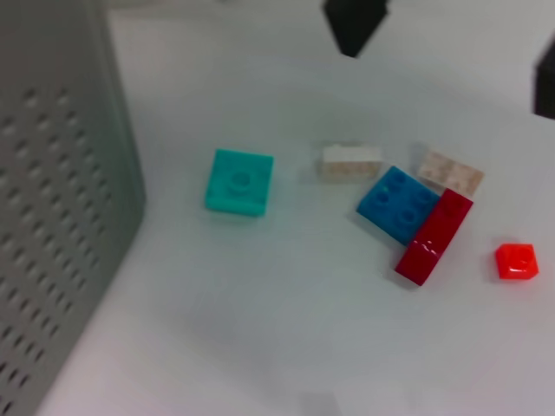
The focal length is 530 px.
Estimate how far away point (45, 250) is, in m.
0.180
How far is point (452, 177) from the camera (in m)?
0.293
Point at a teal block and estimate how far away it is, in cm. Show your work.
Pixel: (238, 190)
Edges: (234, 212), (243, 152)
Size in the image = sqrt((243 - 234)**2 + (212 - 152)**2) = 61 px
True size ~ 3.3 cm
Depth = focal length * true size / size in the image = 530 * 3.3 / 61 = 28.7 cm
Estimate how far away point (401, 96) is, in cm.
32.1
